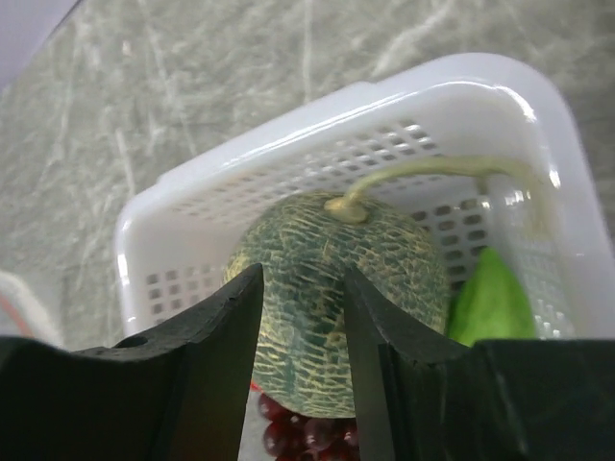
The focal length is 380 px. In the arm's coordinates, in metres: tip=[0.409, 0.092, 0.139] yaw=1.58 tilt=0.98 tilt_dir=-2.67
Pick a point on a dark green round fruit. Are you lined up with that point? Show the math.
Dark green round fruit: pixel (304, 249)
Where the gripper would land, going straight down: (306, 274)
Gap right in the image ≈ -0.005 m
Gap up in the image ≈ 0.009 m
Image right, in the arm's axes = (cos(yaw), sin(yaw)) = (cos(1.58), sin(1.58)) = (-0.009, 1.000)
Image up, in the arm's axes = (-sin(yaw), cos(yaw)) = (-1.000, -0.009)
Move = gap right × image right + gap up × image up = -0.005 × (-0.009, 1.000) + 0.009 × (-1.000, -0.009) = (-0.009, -0.005) m
Goal = tip + move = (0.409, 0.092) + (-0.009, -0.005) = (0.400, 0.087) m
Length of the move = √((-0.009)² + (-0.005)²) = 0.010 m
Lined up (within 0.02 m)? 0.010 < 0.02, so yes
